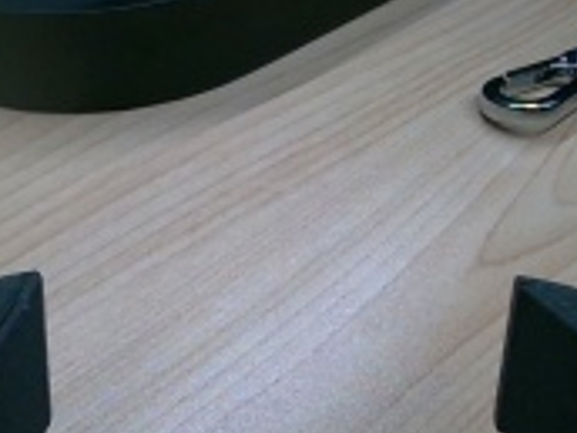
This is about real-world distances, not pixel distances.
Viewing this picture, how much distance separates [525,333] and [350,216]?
3.53 inches

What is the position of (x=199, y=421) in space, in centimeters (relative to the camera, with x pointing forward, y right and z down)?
(14.0, -1.8, 4.0)

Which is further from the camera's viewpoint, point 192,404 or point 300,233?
point 300,233

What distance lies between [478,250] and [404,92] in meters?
0.06

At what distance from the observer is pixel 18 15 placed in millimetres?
186

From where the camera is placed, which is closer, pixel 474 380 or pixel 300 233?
pixel 474 380

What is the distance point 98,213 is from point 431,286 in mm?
82

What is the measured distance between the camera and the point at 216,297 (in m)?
0.16

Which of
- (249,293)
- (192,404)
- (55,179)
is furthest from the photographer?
(55,179)

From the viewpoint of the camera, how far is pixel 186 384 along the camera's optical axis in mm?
146

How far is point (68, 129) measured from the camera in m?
0.20

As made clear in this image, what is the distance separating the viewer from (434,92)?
0.723 ft

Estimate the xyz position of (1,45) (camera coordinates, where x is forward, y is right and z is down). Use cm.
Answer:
(19.2, -7.7, -4.6)

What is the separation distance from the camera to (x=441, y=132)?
0.679 feet

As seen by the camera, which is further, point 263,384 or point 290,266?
point 290,266

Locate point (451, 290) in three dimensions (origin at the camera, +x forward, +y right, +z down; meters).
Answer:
(0.167, 0.036, 0.017)

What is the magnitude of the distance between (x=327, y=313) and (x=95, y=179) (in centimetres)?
7.2

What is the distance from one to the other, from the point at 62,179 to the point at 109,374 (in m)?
0.06

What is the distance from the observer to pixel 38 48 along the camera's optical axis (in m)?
0.19

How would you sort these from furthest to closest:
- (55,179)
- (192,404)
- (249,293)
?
(55,179), (249,293), (192,404)

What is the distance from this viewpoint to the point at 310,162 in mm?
196

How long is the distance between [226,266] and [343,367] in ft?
0.12

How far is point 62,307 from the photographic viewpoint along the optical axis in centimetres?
15.8
